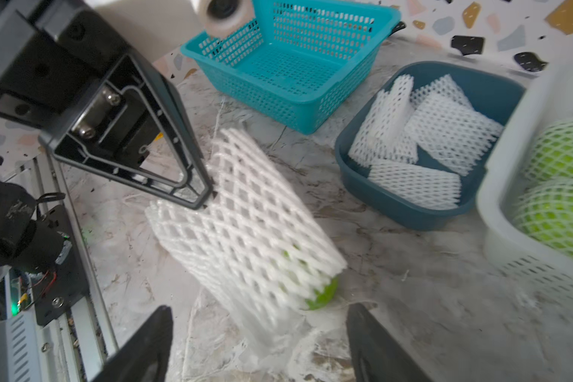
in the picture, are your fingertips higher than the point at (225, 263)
No
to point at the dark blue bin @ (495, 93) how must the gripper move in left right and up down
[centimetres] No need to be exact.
Right by 32 centimeters / up by 3 centimeters
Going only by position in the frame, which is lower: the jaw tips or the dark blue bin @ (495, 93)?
The jaw tips
